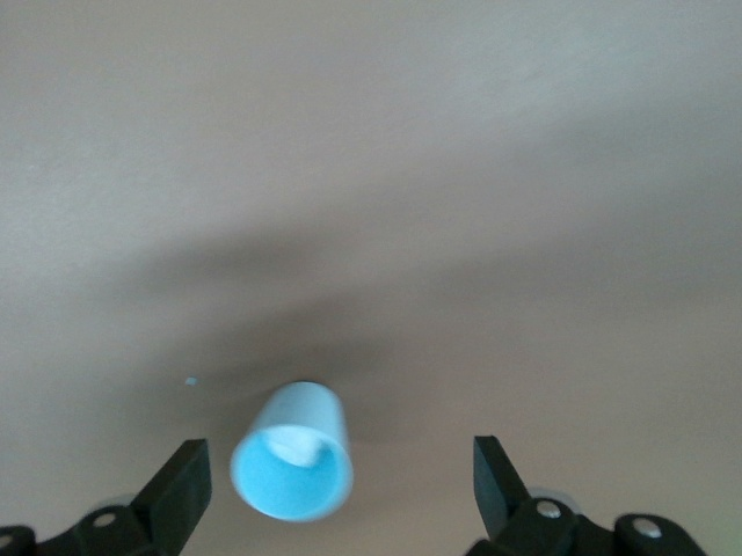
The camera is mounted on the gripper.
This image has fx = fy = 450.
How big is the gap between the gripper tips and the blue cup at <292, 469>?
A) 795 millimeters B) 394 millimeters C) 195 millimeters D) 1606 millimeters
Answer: C
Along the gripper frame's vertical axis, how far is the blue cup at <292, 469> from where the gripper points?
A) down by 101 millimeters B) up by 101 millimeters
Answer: A
